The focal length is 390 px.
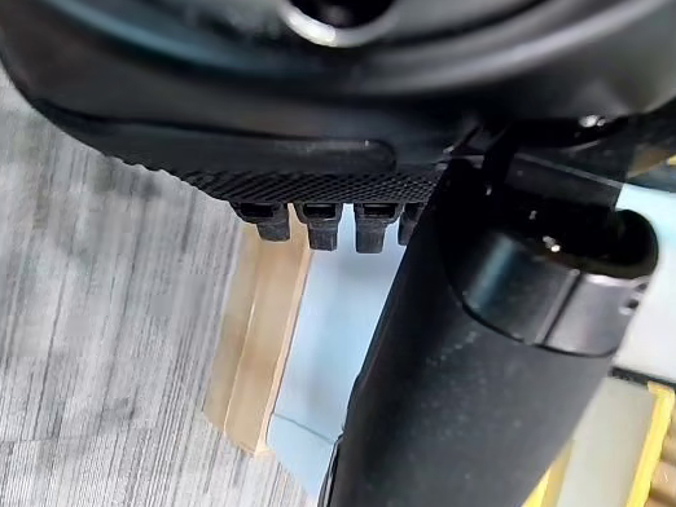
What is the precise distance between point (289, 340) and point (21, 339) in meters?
0.36

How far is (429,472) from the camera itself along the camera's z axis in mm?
81

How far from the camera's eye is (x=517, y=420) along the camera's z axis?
72 millimetres

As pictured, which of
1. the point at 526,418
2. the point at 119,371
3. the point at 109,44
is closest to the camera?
the point at 109,44

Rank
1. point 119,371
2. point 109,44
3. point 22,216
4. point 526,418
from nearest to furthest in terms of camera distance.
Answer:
point 109,44 < point 526,418 < point 22,216 < point 119,371

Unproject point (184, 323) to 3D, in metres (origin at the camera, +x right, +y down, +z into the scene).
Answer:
(-0.263, 0.123, 0.687)

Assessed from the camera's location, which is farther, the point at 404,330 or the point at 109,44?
the point at 404,330

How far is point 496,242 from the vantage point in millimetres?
63

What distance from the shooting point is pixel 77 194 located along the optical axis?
1.853ft

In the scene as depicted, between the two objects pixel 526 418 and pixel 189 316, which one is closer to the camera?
pixel 526 418

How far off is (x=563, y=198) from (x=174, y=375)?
0.74 meters

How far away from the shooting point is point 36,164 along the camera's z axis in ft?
1.75

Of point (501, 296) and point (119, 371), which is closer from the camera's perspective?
point (501, 296)

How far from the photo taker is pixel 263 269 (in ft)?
2.32

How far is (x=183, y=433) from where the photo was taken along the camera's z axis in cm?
72.4

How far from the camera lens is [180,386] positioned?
70.3cm

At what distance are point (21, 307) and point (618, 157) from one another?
26.67 inches

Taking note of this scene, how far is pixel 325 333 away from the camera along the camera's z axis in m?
0.58

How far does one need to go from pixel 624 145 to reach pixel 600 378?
4.1cm

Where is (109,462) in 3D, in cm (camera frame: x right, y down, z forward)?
(-37.0, 34.0, 64.6)

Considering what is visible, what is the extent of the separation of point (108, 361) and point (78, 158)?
301mm

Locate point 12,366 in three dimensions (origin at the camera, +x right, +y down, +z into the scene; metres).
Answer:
(-0.438, 0.154, 0.547)
